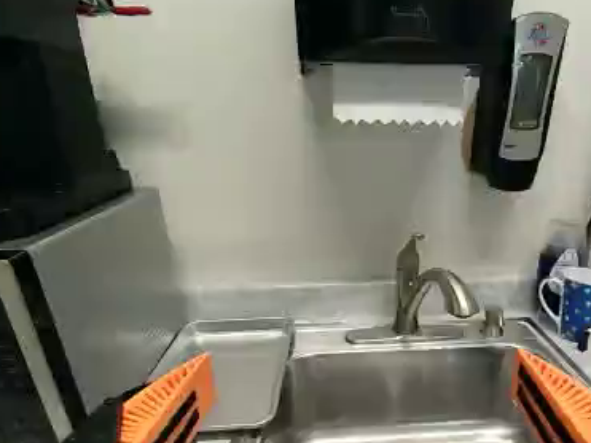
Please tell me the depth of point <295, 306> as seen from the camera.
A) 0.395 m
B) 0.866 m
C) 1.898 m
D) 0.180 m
B

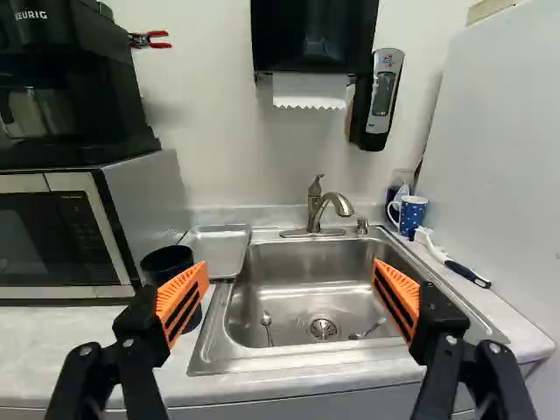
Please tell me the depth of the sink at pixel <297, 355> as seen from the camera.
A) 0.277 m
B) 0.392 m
B

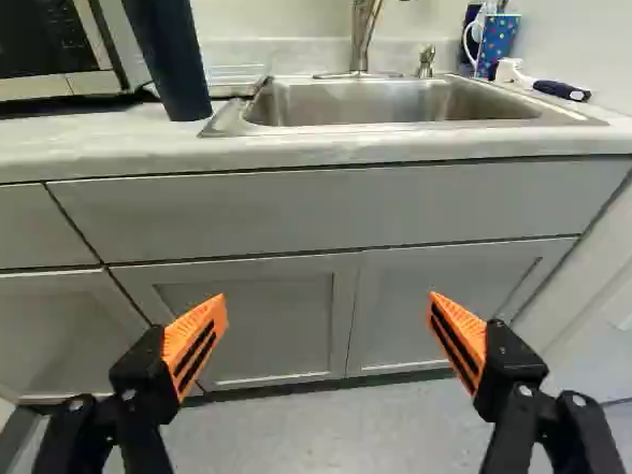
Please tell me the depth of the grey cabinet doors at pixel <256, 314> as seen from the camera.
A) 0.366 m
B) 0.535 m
B

